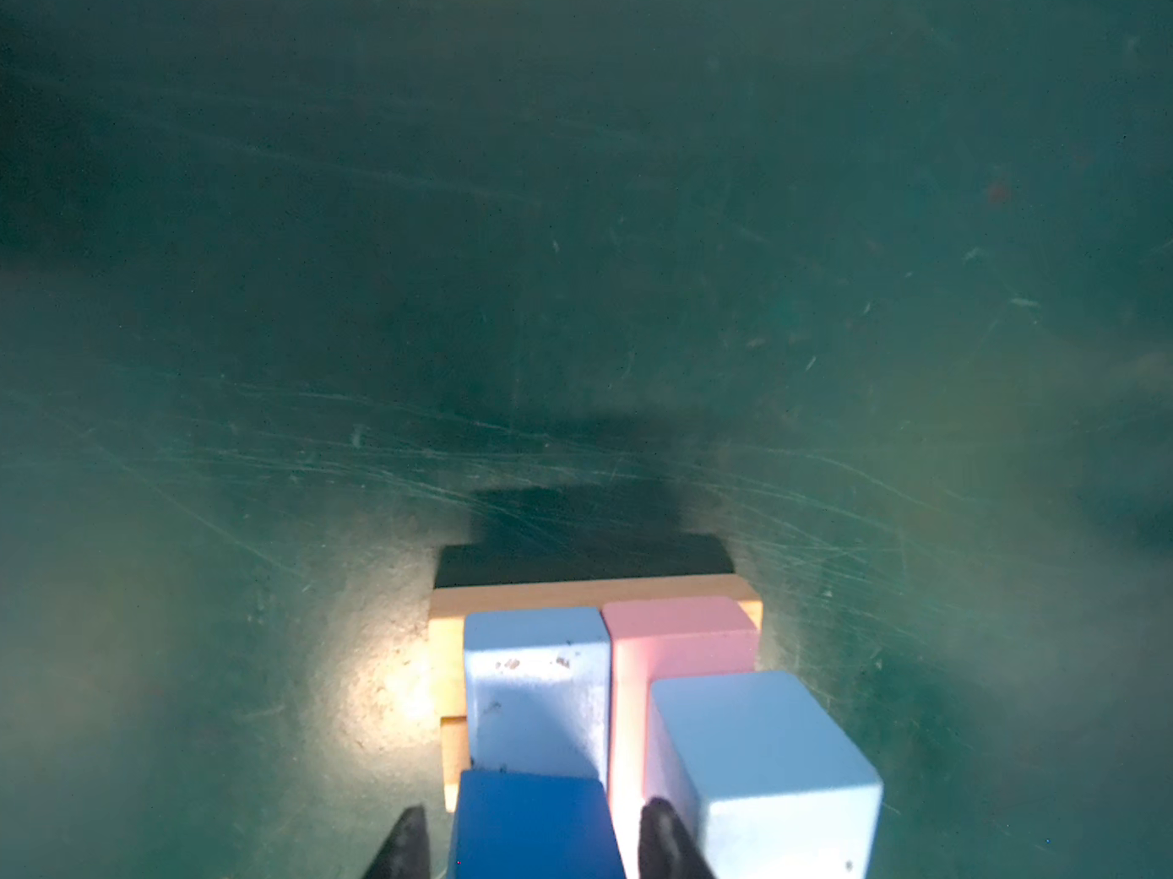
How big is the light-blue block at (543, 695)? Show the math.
Real span: about 2.8 cm
Edges: (467, 695), (609, 695)
Apparent span = 609 - 467 = 142 px
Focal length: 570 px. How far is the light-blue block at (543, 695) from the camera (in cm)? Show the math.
Distance = focal length * real span / apparent span = 570 * 2.8 / 142 = 11.2 cm
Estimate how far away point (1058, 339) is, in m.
0.129
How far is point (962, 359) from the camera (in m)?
0.129
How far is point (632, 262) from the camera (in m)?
0.117
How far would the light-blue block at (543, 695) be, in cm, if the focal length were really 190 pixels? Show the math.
Distance = focal length * real span / apparent span = 190 * 2.8 / 142 = 3.7 cm
